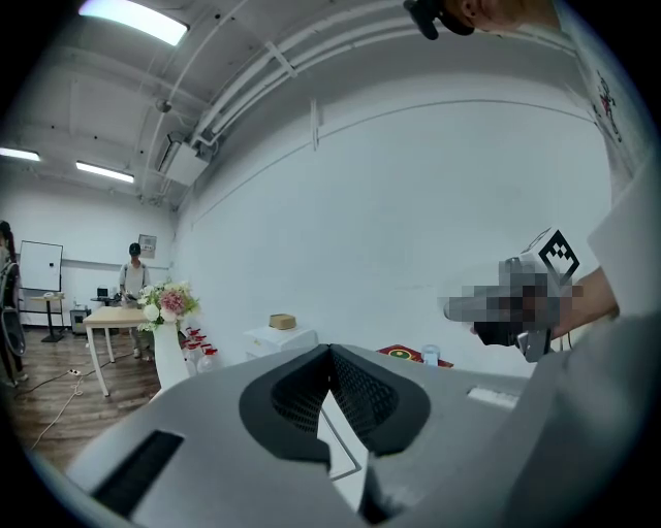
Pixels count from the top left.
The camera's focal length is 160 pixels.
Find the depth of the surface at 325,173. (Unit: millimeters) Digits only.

957

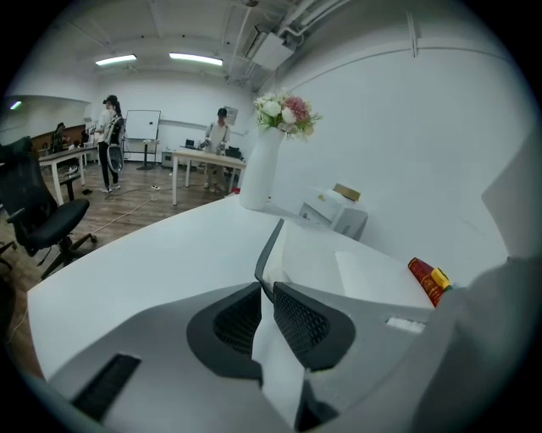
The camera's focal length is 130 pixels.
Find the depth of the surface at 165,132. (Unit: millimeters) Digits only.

3097

